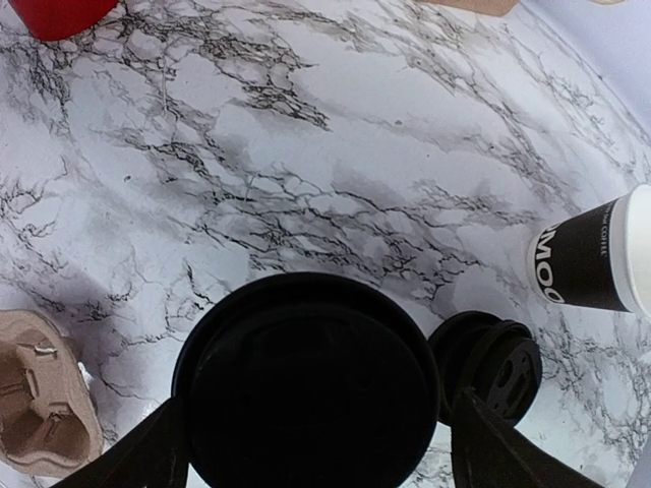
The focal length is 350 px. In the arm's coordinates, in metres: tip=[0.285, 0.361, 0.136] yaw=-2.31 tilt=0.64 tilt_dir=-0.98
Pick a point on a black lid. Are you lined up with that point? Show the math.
Black lid: at (306, 380)
Spot straight below the gripper: (321, 419)
Error right in the picture: about -0.004 m
Error up in the picture: about 0.014 m
Picture right, in the arm's axes = (cos(yaw), sin(yaw)) = (cos(-2.31), sin(-2.31)) = (-0.674, -0.739)
Picture up, in the arm's axes = (-sin(yaw), cos(yaw)) = (0.739, -0.674)
Move = error right * picture right + error up * picture up = -0.004 * (-0.674, -0.739) + 0.014 * (0.739, -0.674) = (0.013, -0.006) m
Goal = tip + move = (0.285, 0.361) + (0.013, -0.006) = (0.298, 0.355) m
Length of the move = sqrt(0.013^2 + (-0.006)^2) = 0.014 m
Lined up (within 0.02 m)? 0.014 < 0.02, so yes
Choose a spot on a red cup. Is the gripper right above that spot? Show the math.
Red cup: at (51, 19)
Spot straight below the gripper: (321, 419)
Error right in the picture: about -0.202 m
Error up in the picture: about 0.247 m
Picture right, in the arm's axes = (cos(yaw), sin(yaw)) = (cos(-2.31), sin(-2.31)) = (-0.674, -0.739)
Picture up, in the arm's axes = (-sin(yaw), cos(yaw)) = (0.739, -0.674)
Move = error right * picture right + error up * picture up = -0.202 * (-0.674, -0.739) + 0.247 * (0.739, -0.674) = (0.319, -0.017) m
Goal = tip + move = (0.285, 0.361) + (0.319, -0.017) = (0.604, 0.344) m
Length of the move = sqrt(0.319^2 + (-0.017)^2) = 0.319 m
Lined up (within 0.02 m)? 0.319 >= 0.02, so no
